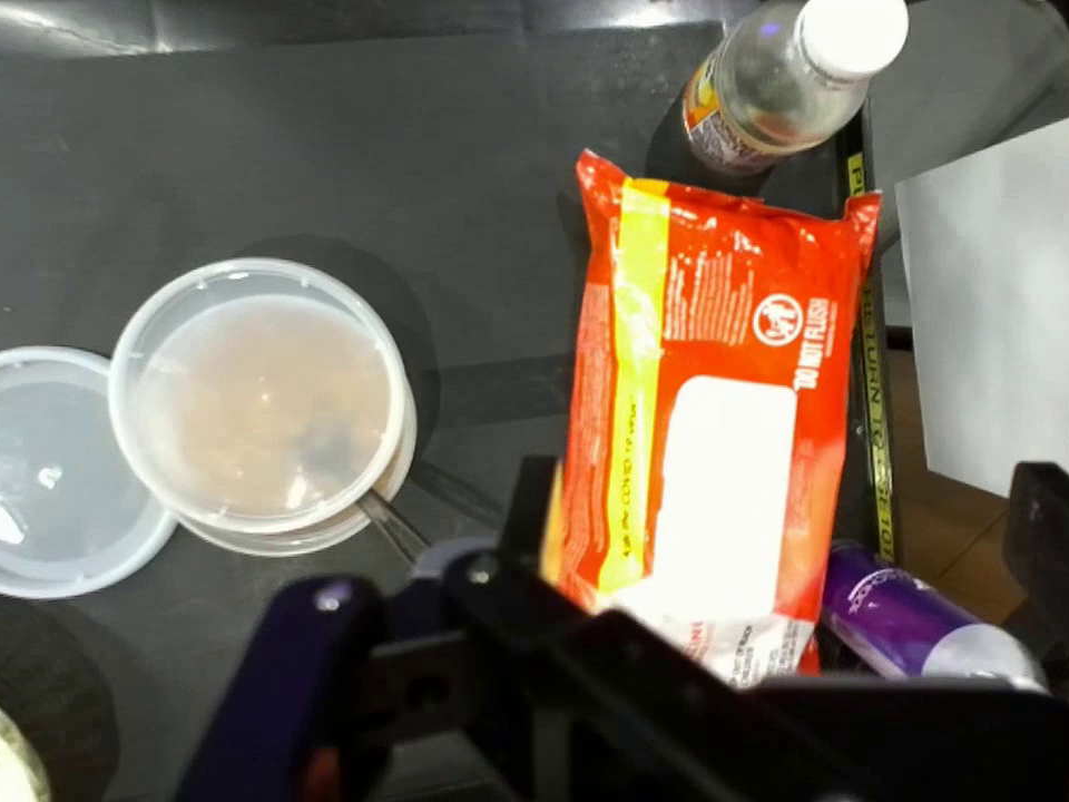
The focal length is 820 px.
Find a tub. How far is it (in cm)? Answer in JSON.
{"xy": [257, 401], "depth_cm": 36.5}
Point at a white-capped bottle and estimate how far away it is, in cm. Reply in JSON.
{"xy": [775, 95], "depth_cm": 31.8}
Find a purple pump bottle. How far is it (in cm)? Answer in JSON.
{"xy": [925, 625], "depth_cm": 34.3}
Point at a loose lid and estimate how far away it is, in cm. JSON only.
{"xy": [33, 479], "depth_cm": 38.3}
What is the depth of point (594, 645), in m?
0.091
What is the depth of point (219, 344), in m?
0.358
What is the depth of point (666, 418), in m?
0.370
